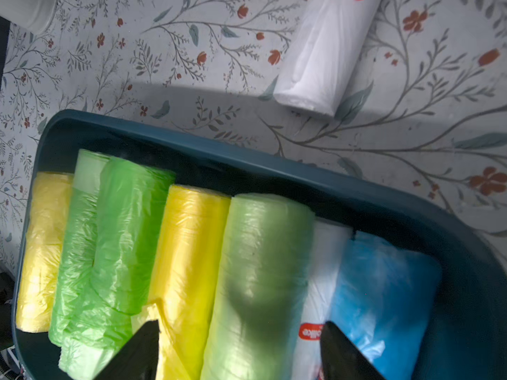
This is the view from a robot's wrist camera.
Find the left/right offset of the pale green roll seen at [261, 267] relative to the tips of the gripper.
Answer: Right: 0.9 cm
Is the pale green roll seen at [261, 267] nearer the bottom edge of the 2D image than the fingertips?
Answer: Nope
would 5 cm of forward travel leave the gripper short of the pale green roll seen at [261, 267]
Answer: Nope
